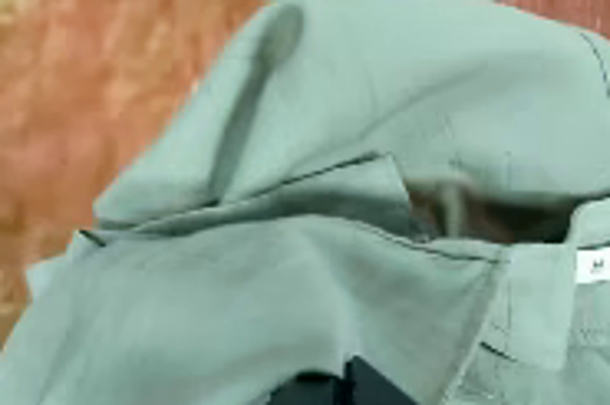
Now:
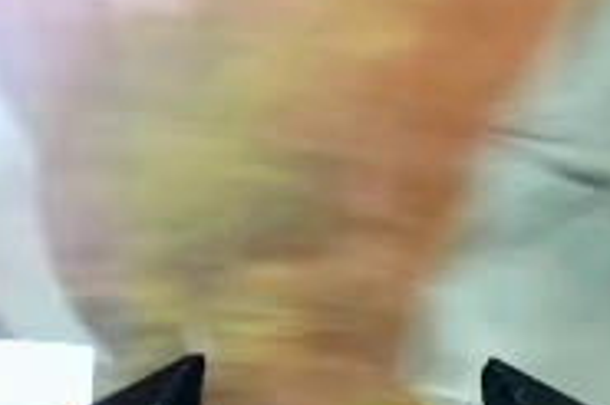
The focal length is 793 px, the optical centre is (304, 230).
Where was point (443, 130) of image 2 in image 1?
[7, 232]
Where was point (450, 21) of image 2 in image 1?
[19, 69]
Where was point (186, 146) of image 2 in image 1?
out of view
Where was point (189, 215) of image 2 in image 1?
out of view
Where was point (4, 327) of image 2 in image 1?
out of view
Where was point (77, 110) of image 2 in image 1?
out of view
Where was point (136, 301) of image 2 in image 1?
out of view
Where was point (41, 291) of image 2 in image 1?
out of view
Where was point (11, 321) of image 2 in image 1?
out of view
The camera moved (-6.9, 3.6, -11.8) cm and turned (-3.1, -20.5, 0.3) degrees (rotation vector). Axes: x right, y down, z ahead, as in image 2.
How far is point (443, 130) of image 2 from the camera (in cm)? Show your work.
Match in image 1: (7, 232)
Lens distortion: small
With the camera's turn undone = (7, 232) rotated by (3.1, 20.5, -0.3) degrees = (303, 191)
Shift in x = 303 - 443 = -140 px
Pixels from centre = 303 - 304 = -1 px
Depth = (focal length * move right - pixels from centre * move ahead) / shift = (793 * (-6.9) - (-1) * (-11.8)) / (-140) = (-5471.7 - 11.8) / (-140) = -5483.5 / (-140) = 39.2 cm
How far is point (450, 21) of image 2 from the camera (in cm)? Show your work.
Match in image 1: (19, 69)
Lens distortion: small
With the camera's turn undone = (19, 69) rotated by (3.1, 20.5, -0.3) degrees = (312, 35)
Shift in x = 312 - 450 = -138 px
Pixels from centre = 312 - 304 = 8 px
Depth = (focal length * move right - pixels from centre * move ahead) / shift = (793 * (-6.9) - 8 * (-11.8)) / (-138) = (-5471.7 - (-94.4)) / (-138) = -5377.3 / (-138) = 39.0 cm
